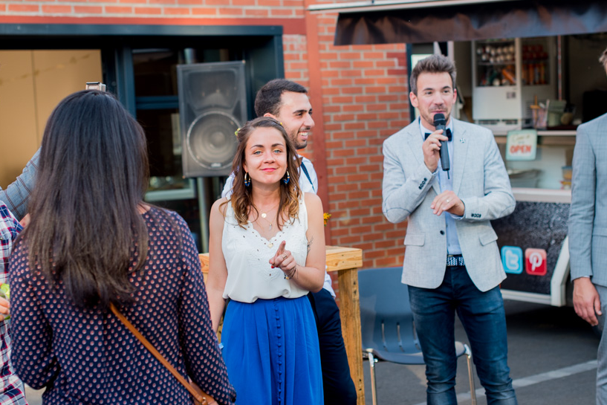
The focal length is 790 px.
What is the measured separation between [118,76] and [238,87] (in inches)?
43.4

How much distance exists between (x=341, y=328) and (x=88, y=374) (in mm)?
1971

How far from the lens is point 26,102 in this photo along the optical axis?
1105 cm

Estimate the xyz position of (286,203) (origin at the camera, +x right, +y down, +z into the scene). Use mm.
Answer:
(-71, 6, 3285)

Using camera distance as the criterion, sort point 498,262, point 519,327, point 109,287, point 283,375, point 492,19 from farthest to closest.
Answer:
point 519,327 → point 492,19 → point 498,262 → point 283,375 → point 109,287

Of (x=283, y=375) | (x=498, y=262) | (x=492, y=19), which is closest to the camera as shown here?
(x=283, y=375)

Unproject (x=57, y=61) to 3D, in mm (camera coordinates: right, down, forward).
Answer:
(-3454, -1982, 10977)

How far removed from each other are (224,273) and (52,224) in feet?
4.82

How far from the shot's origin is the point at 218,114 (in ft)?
22.0

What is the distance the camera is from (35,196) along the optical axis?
6.43ft

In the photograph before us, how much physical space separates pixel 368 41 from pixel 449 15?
2.34 feet

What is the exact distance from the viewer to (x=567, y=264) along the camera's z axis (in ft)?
20.4

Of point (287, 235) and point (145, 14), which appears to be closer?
point (287, 235)

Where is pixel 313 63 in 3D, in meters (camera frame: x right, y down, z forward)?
(0.09, -1.33, 7.50)

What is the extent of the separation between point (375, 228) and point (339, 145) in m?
0.92

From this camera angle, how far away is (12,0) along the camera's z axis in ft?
20.0

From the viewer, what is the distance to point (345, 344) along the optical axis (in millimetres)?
3922

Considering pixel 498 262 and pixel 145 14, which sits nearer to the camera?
pixel 498 262

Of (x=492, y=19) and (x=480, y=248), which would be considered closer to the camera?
(x=480, y=248)

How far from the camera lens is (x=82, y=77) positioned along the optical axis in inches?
413

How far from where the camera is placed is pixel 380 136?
793 centimetres

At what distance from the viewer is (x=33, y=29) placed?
616cm

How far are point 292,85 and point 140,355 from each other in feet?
6.59
